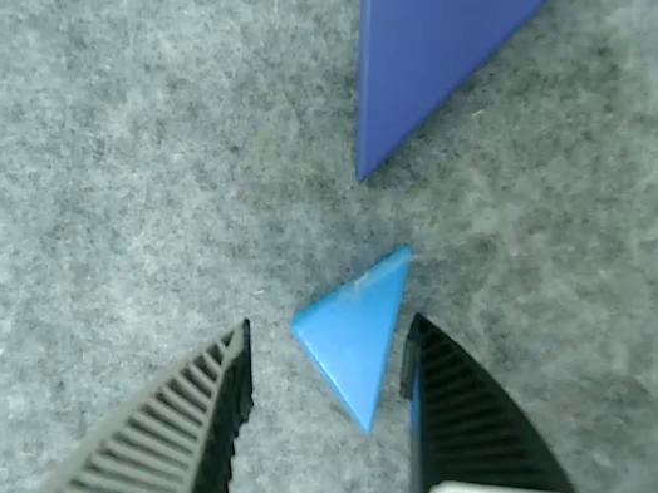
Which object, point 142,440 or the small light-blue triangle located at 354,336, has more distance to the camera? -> Looks like the small light-blue triangle located at 354,336.
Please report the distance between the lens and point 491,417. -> 9.7 centimeters, roughly.
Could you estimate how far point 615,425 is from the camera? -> It's roughly 15.2 centimeters from the lens.
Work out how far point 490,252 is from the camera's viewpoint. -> I'd estimate 14.2 centimeters.
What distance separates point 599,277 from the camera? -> 14.4 centimeters.
